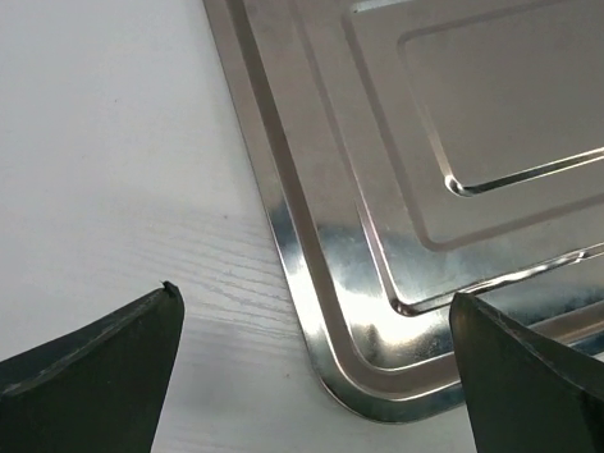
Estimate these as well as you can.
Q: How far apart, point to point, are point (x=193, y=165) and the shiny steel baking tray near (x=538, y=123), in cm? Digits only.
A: 16.6
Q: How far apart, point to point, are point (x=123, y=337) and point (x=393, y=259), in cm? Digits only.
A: 13.6
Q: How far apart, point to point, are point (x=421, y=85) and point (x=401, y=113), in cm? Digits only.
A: 1.9
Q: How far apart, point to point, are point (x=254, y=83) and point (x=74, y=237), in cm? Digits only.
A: 10.5
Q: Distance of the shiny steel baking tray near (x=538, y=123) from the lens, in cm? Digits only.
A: 24.1
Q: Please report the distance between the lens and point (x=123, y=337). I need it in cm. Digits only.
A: 11.3
